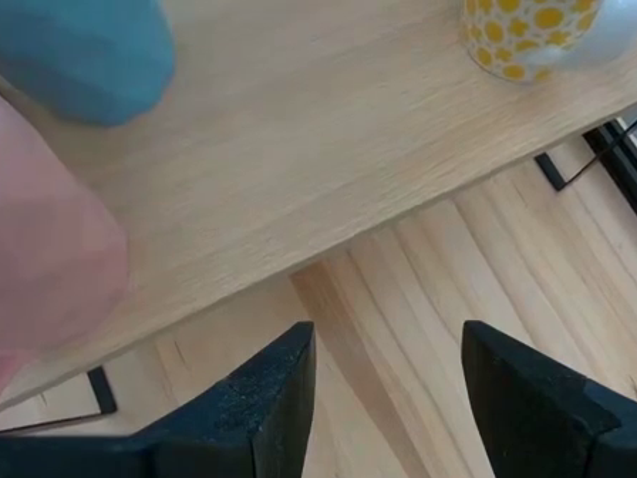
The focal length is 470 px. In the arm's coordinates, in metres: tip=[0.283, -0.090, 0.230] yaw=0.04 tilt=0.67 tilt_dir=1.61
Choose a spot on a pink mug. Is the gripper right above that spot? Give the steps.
Pink mug: at (14, 241)
Spot straight below the gripper: (369, 383)
Offset right in the picture ≈ -0.104 m
Offset up in the picture ≈ 0.028 m
Picture right, in the arm's axes = (cos(yaw), sin(yaw)) = (cos(0.04), sin(0.04)) = (0.999, 0.040)
Picture up, in the arm's axes = (-sin(yaw), cos(yaw)) = (-0.040, 0.999)
Move = offset right × picture right + offset up × picture up = -0.104 × (0.999, 0.040) + 0.028 × (-0.040, 0.999) = (-0.105, 0.024) m
Target = tip + move = (0.283, -0.090) + (-0.105, 0.024) = (0.178, -0.066) m
Distance to move = √((-0.105)² + 0.024²) = 0.108 m
Lined up (within 0.02 m)? 0.108 ≥ 0.02, so no
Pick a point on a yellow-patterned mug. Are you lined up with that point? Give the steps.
Yellow-patterned mug: at (526, 36)
Spot straight below the gripper: (369, 383)
Offset right in the picture ≈ 0.065 m
Offset up in the picture ≈ 0.138 m
Picture right, in the arm's axes = (cos(yaw), sin(yaw)) = (cos(0.04), sin(0.04)) = (0.999, 0.040)
Picture up, in the arm's axes = (-sin(yaw), cos(yaw)) = (-0.040, 0.999)
Move = offset right × picture right + offset up × picture up = 0.065 × (0.999, 0.040) + 0.138 × (-0.040, 0.999) = (0.059, 0.140) m
Target = tip + move = (0.283, -0.090) + (0.059, 0.140) = (0.342, 0.050) m
Distance to move = √(0.059² + 0.140²) = 0.152 m
Lined up (within 0.02 m)? 0.152 ≥ 0.02, so no
